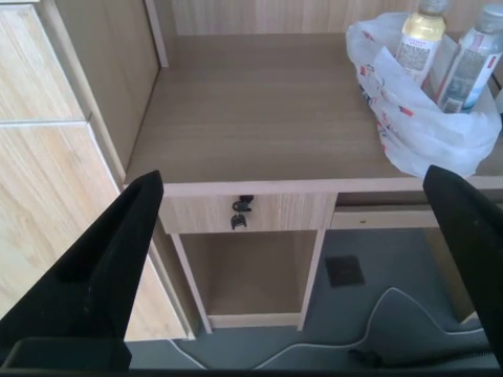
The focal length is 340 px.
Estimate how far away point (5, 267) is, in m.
0.646
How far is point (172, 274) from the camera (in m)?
0.781
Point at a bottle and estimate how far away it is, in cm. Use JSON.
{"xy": [482, 43], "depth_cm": 44.1}
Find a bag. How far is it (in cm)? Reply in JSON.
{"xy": [429, 136], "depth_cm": 45.0}
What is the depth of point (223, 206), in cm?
54.6
